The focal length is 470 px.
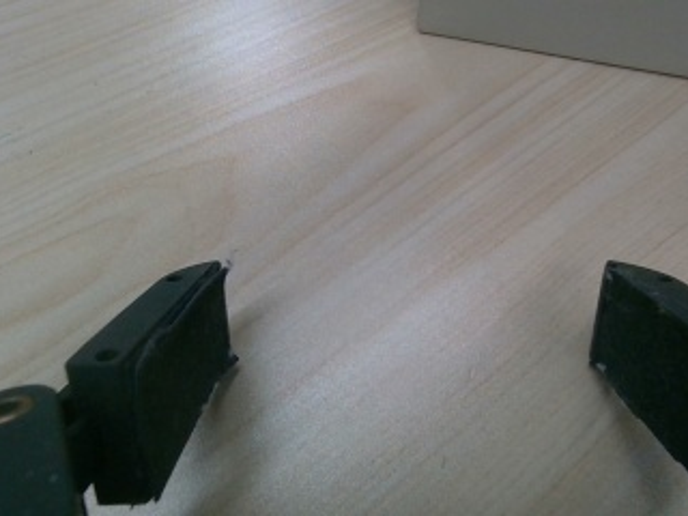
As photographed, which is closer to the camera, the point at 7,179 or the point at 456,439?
the point at 456,439

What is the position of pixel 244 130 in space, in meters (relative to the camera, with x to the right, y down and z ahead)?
(-0.030, -0.039, 0.141)

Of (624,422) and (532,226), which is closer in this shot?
(624,422)

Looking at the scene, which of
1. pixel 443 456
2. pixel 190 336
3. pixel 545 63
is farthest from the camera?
pixel 545 63

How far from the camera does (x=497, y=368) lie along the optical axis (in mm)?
105

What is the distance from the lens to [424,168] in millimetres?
132

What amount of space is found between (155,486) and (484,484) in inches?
2.51

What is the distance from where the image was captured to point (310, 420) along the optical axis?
10.2cm

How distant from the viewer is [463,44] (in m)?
0.16

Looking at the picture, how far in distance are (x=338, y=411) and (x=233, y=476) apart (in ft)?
0.08

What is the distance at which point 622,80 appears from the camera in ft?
0.48

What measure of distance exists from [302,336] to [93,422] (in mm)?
54

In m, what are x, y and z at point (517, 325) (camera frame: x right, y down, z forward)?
(0.042, 0.016, 0.110)

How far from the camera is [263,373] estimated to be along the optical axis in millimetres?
107

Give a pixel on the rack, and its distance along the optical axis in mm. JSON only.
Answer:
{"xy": [637, 33], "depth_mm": 146}

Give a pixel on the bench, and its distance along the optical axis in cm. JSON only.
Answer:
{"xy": [360, 194], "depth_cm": 12.9}

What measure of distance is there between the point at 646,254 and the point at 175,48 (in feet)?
0.52

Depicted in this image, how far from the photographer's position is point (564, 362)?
0.345ft

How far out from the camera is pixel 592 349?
10.3 cm
